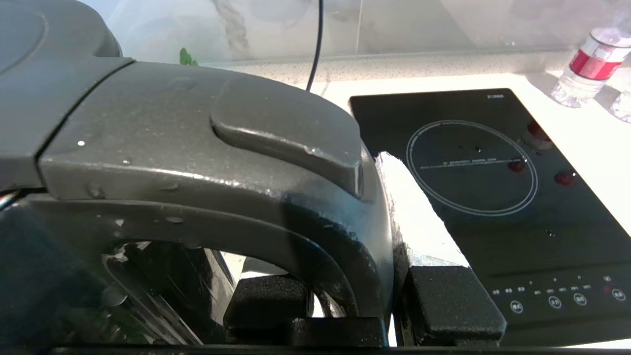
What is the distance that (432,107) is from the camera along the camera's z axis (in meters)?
0.574

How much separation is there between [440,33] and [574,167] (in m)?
0.323

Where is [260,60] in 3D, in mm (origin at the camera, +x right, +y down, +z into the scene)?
(-106, -227, 599)

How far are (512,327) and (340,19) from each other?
1.697 feet

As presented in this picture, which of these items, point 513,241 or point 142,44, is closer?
point 513,241

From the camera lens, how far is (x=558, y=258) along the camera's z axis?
0.391m

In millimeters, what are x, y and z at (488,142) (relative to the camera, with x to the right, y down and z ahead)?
(280, -65, 520)

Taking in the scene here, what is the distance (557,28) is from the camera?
60.9 cm

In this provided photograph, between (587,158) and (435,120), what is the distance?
9.54 inches

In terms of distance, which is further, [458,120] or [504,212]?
[458,120]

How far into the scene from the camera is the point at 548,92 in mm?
616

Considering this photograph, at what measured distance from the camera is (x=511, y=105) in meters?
0.586

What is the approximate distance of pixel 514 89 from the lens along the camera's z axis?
24.37 inches

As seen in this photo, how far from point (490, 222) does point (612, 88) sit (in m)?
0.464

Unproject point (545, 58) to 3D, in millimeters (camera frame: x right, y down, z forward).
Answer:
(468, -252, 649)

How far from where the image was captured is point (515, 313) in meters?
0.348

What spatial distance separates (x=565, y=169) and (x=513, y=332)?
290 millimetres

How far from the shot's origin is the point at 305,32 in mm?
568

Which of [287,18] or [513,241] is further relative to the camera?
[287,18]

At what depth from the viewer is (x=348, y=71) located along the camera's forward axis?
0.617m

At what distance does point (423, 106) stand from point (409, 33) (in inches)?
5.53
